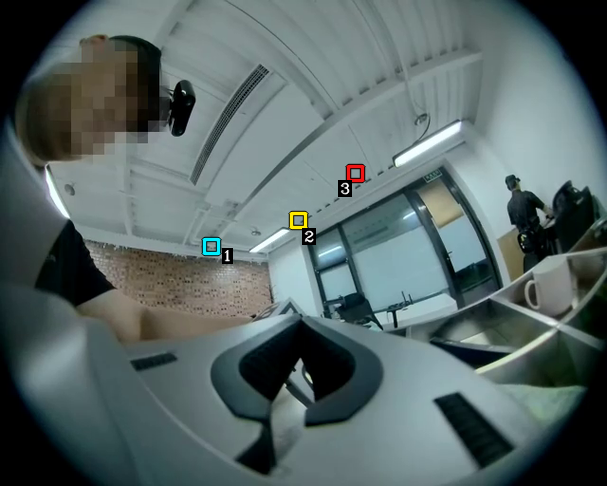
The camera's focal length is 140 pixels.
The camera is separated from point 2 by 3.41 metres.
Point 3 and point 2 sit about 1.66 metres from each other.
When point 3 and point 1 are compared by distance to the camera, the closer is point 3.
